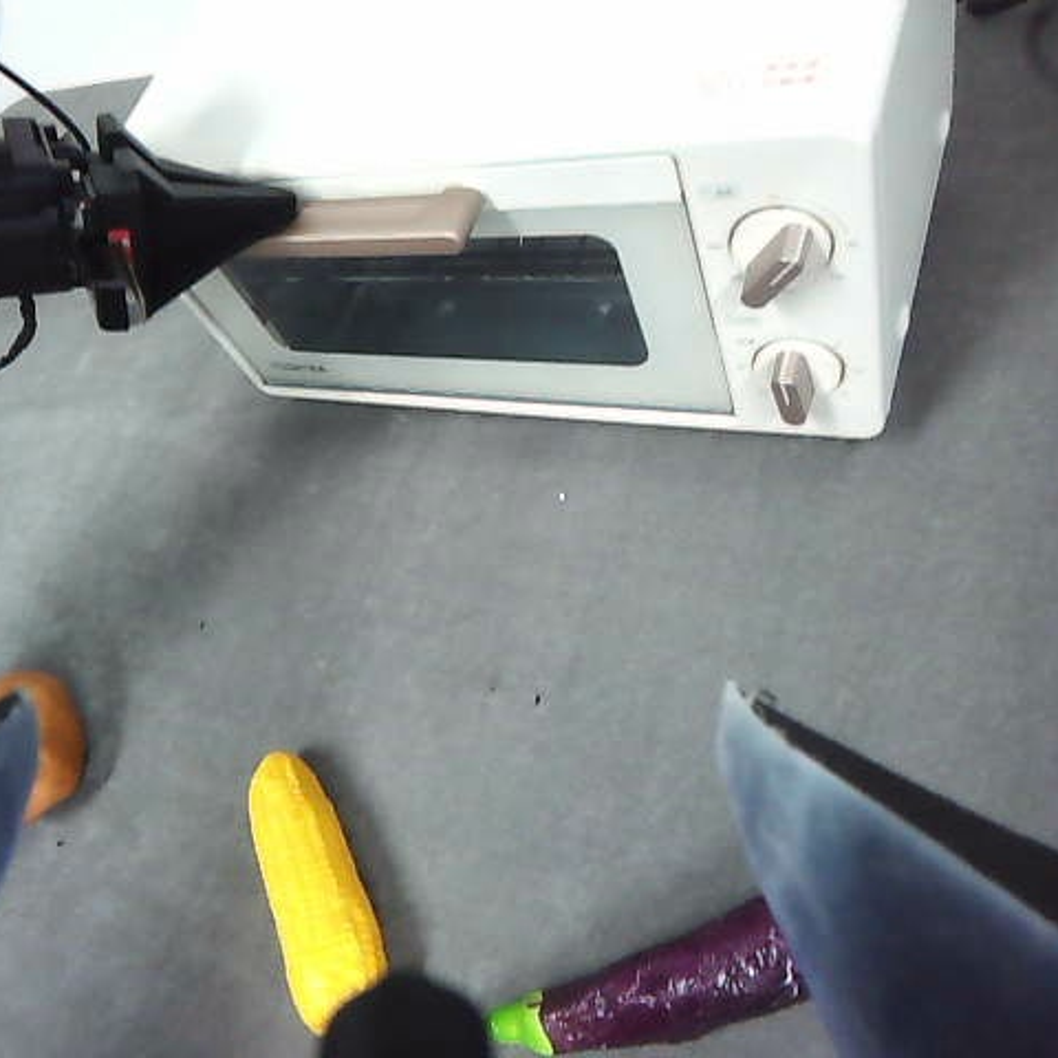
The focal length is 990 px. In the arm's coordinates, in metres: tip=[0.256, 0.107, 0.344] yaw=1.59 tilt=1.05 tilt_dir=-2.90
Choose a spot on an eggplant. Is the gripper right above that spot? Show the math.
Eggplant: at (673, 995)
Where the gripper would land: below the picture
Error right in the picture ≈ 0.002 m
Error up in the picture ≈ 0.025 m
Picture right, in the arm's axes = (cos(yaw), sin(yaw)) = (cos(1.59), sin(1.59)) = (-0.019, 1.000)
Picture up, in the arm's axes = (-sin(yaw), cos(yaw)) = (-1.000, -0.019)
Move = error right · picture right + error up · picture up = 0.002 · (-0.019, 1.000) + 0.025 · (-1.000, -0.019) = (-0.025, 0.002) m
Target = tip + move = (0.256, 0.107) + (-0.025, 0.002) = (0.231, 0.109) m
Distance to move = √((-0.025)² + 0.002²) = 0.025 m
Lined up (within 0.02 m)? 0.025 ≥ 0.02, so no
